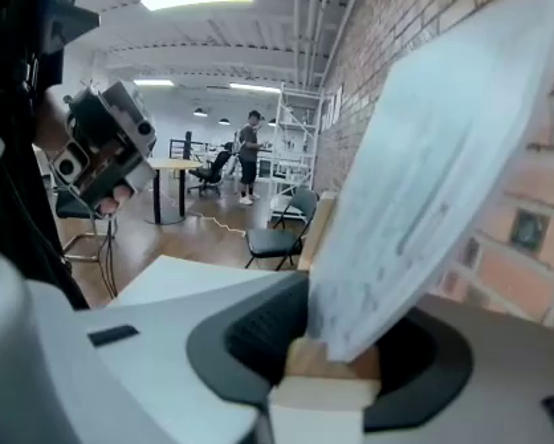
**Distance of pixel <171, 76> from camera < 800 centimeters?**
Yes

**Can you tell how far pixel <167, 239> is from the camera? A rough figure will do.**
227 centimeters

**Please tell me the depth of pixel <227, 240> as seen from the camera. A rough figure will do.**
240 centimeters

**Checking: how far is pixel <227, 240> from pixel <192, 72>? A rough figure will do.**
439 centimeters

